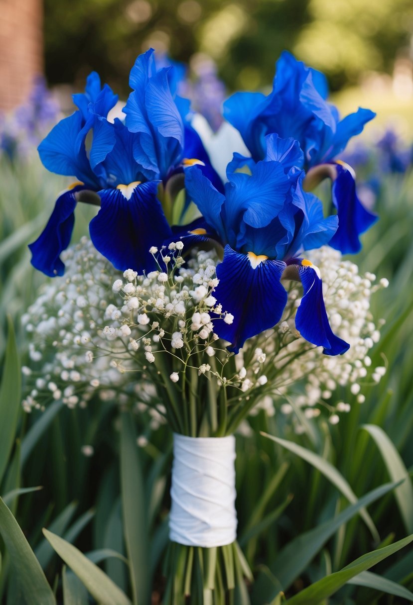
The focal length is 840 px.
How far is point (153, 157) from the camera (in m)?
0.534
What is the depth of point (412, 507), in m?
0.648
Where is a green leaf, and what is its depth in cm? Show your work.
Position in the image: (309, 547)
Edge pixels: (254, 593), (395, 482)
Size in pixels = sqrt((395 - 254)^2 + (593 - 482)^2) = 179 px
Actual size ≈ 13.0 cm
Distance = focal length * actual size / size in pixels = 840 * 13.0 / 179 = 61.0 cm
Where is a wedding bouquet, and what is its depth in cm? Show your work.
Position in the image: (203, 274)
Edge pixels: (173, 71), (194, 601)
Size in pixels = sqrt((194 - 173)^2 + (601 - 71)^2) = 530 px
Actual size ≈ 34.4 cm
Distance = focal length * actual size / size in pixels = 840 * 34.4 / 530 = 54.5 cm
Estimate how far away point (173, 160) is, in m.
0.555
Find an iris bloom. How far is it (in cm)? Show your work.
Position in the image: (118, 167)
Edge pixels: (60, 274), (152, 51)
Size in pixels = sqrt((152 - 60)^2 + (274 - 51)^2) = 241 px
Actual size ≈ 15.4 cm
Distance = focal length * actual size / size in pixels = 840 * 15.4 / 241 = 53.7 cm
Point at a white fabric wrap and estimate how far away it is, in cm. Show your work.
Position in the image: (203, 491)
Edge pixels: (203, 437), (203, 546)
Size in pixels = 546 - 437 = 109 px
Actual size ≈ 7.3 cm
Distance = focal length * actual size / size in pixels = 840 * 7.3 / 109 = 56.3 cm
